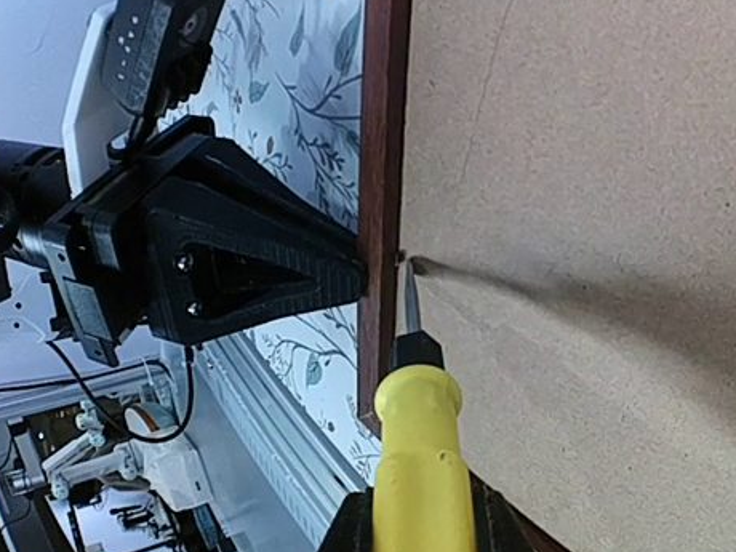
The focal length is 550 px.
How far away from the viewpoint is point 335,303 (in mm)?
198

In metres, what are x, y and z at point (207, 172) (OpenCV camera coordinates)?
(-0.061, -0.038, 0.199)

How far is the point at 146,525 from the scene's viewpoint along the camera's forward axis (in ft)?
11.296

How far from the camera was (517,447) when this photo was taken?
154mm

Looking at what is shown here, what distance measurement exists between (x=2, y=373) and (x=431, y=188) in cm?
81.7

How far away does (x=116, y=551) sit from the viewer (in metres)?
3.354

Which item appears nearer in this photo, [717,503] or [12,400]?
[717,503]

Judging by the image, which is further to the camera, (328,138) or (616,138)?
(328,138)

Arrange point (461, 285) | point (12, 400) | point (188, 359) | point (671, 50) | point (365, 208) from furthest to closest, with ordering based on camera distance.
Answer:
point (12, 400), point (188, 359), point (365, 208), point (461, 285), point (671, 50)

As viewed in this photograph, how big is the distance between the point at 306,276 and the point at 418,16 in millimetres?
98

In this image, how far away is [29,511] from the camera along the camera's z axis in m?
0.869

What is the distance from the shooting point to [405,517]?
0.258 ft

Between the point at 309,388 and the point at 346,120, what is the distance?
161mm

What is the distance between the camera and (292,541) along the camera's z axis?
44.6 centimetres

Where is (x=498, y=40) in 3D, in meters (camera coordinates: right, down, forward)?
(0.032, -0.058, 0.124)

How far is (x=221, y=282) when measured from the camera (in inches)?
8.18

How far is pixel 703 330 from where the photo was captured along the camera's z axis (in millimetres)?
96

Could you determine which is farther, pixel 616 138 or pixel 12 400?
pixel 12 400

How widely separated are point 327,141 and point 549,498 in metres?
0.163

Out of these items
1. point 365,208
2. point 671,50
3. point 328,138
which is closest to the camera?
point 671,50

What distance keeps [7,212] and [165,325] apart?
3.42 inches

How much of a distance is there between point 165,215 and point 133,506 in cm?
399.0

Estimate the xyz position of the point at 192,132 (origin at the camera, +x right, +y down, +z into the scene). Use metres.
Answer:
(-0.076, -0.060, 0.221)
